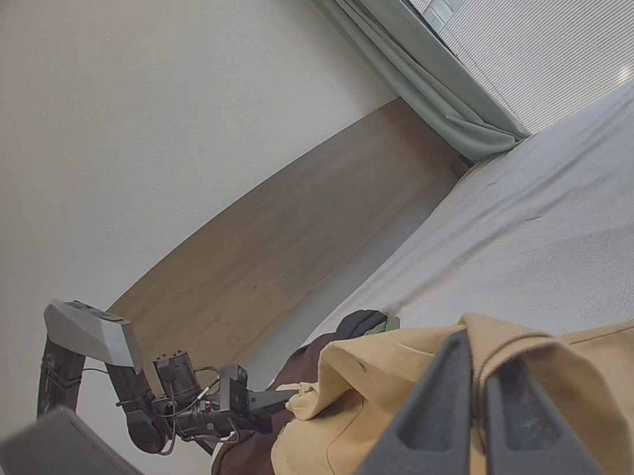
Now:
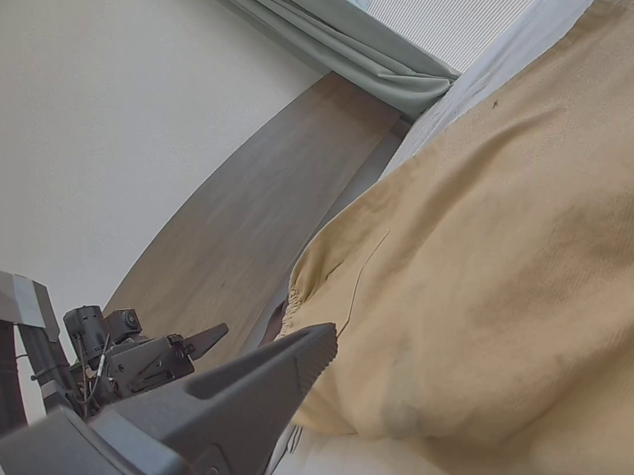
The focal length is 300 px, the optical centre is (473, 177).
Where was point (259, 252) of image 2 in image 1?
[294, 265]
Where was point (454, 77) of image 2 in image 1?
[521, 137]
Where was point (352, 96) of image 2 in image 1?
[417, 126]
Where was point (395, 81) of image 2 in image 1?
[461, 126]
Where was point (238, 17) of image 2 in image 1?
[324, 19]
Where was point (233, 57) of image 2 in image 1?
[311, 61]
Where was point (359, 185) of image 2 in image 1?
[403, 219]
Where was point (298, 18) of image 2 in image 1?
[381, 40]
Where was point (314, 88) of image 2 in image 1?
[382, 110]
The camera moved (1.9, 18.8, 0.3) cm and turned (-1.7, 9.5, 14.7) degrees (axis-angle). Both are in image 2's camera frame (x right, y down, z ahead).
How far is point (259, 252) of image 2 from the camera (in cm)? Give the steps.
In image 1: (294, 265)
Lens distortion: too large to triangulate
Depth by eye ≈ 75.9 cm
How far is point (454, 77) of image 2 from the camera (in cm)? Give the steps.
In image 1: (521, 137)
Lens distortion: small
Corrected for the turn = (521, 137) rotated by (1.7, -9.5, -14.7) degrees = (459, 124)
Parallax in y = 124 − 77 = 47 px
Pixels from centre = 124 − 177 = -53 px
Depth = (focal length × move down − pixels from centre × move ahead) ÷ parallax = (300 × 18.8 − (-53) × 0.3) ÷ 47 = (5640 − (-15.9)) ÷ 47 = 5655.9 ÷ 47 = 120.3 cm
